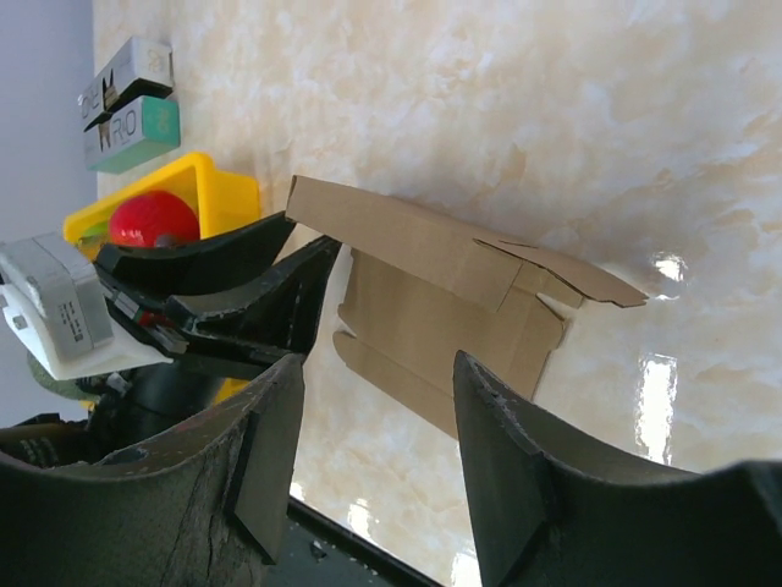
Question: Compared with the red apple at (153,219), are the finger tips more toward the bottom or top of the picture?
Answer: bottom

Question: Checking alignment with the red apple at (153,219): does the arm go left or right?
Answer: left

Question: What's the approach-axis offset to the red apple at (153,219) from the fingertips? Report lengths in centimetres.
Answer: 25.1 centimeters

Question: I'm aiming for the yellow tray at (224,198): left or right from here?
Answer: left

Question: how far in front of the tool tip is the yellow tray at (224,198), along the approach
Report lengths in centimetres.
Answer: 24.1 centimeters

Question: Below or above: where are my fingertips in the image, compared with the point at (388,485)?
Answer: above

